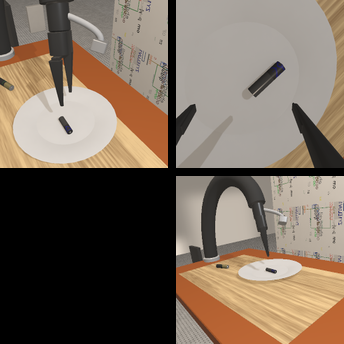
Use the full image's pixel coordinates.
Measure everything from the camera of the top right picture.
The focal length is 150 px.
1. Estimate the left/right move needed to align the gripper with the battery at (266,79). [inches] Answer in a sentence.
Laterally, the battery at (266,79) lies away from the gripper tips by 0.9 in right.
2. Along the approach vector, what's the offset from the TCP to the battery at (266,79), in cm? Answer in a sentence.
Only counting the approach direction, the battery at (266,79) is forward of the fingertip plane by 5.2 cm.
